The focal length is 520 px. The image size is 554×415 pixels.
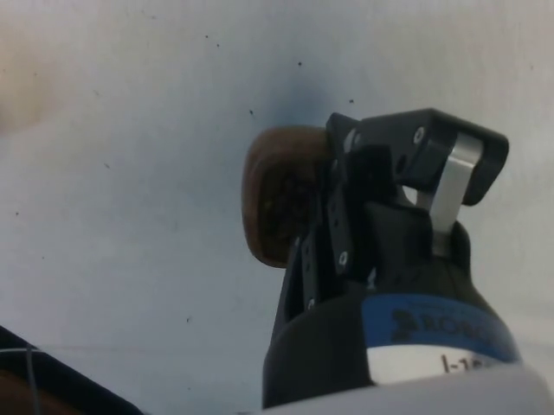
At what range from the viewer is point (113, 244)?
1.613 feet

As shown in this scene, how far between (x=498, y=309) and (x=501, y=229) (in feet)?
0.45

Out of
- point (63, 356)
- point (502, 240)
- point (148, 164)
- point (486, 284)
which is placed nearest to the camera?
point (148, 164)

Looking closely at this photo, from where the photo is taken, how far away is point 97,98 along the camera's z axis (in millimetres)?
357

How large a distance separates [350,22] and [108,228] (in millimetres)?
285

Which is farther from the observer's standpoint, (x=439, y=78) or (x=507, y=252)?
(x=507, y=252)

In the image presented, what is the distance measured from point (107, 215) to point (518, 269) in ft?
1.22

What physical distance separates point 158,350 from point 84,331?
0.09 metres

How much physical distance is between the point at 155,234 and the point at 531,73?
32.4 cm

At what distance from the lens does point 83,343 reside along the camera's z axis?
66.9cm

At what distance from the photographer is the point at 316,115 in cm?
35.8

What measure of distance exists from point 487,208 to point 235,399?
52.0cm

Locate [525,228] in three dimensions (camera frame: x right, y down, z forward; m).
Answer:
(0.205, 0.010, 0.441)

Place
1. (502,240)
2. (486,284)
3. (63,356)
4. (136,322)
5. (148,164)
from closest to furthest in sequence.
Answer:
(148,164), (502,240), (486,284), (136,322), (63,356)

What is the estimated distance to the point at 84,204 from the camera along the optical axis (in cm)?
44.8

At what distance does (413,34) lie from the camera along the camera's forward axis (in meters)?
0.31

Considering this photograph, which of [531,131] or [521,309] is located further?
[521,309]

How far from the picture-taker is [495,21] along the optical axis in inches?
11.72

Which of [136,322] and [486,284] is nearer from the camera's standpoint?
[486,284]

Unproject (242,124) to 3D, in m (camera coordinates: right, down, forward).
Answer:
(-0.025, -0.064, 0.368)

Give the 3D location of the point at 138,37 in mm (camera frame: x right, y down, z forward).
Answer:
(-85, -108, 319)

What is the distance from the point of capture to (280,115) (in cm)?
35.9

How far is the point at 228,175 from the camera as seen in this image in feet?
1.34
